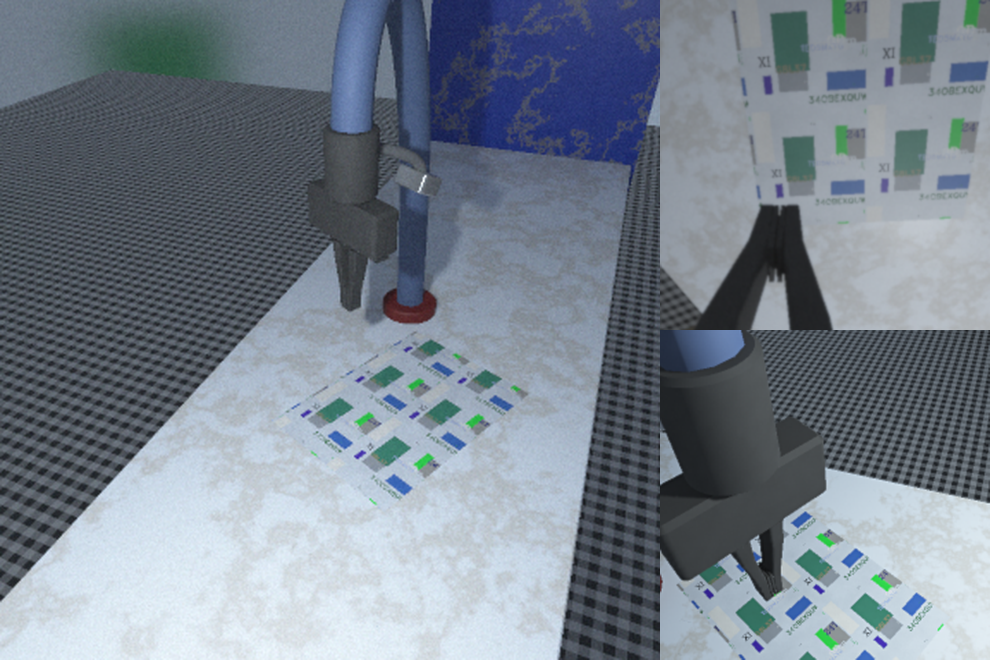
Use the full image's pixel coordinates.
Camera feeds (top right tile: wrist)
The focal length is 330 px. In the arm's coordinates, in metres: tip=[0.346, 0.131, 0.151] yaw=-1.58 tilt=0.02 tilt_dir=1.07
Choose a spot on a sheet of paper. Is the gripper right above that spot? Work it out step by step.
Sheet of paper: pixel (864, 63)
Spot straight below the gripper: (794, 126)
Error right in the picture ≈ 0.059 m
Error up in the picture ≈ 0.056 m
Picture right, in the arm's axes = (cos(yaw), sin(yaw)) = (cos(-1.58), sin(-1.58)) = (-0.009, -1.000)
Picture up, in the arm's axes = (-sin(yaw), cos(yaw)) = (1.000, -0.009)
Move = error right × picture right + error up × picture up = 0.059 × (-0.009, -1.000) + 0.056 × (1.000, -0.009) = (0.055, -0.060) m
Goal = tip + move = (0.346, 0.131) + (0.055, -0.060) = (0.401, 0.071) m
Length of the move = √(0.055² + (-0.060)²) = 0.081 m
Lined up (within 0.02 m)? 0.081 ≥ 0.02, so no
